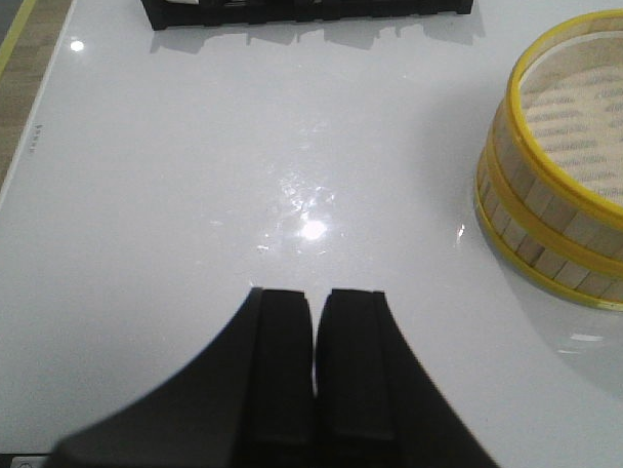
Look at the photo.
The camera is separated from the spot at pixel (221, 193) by 50.6 centimetres.
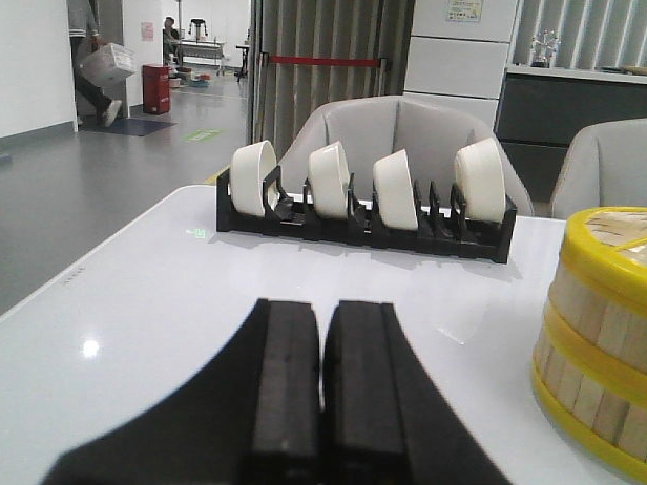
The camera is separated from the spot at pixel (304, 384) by 8.7 centimetres.
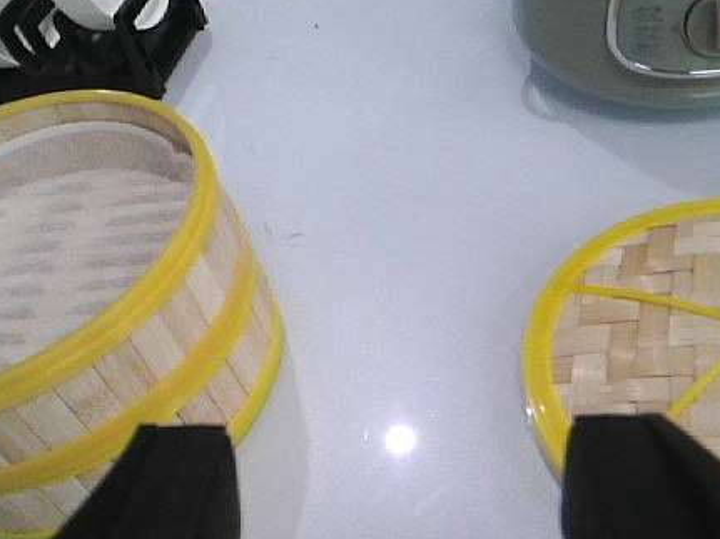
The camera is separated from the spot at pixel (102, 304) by 40.5 centimetres.
